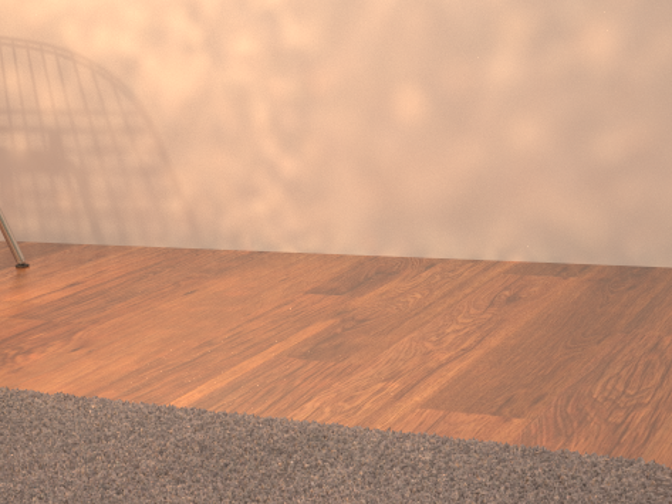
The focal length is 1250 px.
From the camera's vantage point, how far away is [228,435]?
4.06ft

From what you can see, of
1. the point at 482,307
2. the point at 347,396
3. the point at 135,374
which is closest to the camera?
the point at 347,396

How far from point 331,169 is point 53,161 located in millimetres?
596

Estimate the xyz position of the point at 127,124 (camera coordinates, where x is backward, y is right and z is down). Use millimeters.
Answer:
(-2381, -389, -237)

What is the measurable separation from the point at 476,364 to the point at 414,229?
0.67 metres

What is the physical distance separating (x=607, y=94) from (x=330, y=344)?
65 centimetres

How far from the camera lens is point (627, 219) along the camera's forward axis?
79.9 inches

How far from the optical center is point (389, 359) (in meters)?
1.56

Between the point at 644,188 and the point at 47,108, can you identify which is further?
the point at 47,108

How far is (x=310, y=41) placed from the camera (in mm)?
2197

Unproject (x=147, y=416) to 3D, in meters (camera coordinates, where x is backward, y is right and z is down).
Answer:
(-1.30, -0.20, 0.17)

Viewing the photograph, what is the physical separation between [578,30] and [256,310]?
2.12ft

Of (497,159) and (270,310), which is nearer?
(270,310)

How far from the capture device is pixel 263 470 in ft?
3.72

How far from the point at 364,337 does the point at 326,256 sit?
570 mm

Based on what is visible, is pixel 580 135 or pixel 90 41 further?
pixel 90 41

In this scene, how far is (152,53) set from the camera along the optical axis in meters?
2.33

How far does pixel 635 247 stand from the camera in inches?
80.0

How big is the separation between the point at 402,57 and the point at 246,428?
1.02m

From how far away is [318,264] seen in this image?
2164mm

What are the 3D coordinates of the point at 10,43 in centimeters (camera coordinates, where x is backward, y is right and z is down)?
(-246, -62, -40)

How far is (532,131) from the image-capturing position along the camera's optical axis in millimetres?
2068

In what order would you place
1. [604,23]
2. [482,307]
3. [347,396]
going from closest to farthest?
[347,396] < [482,307] < [604,23]
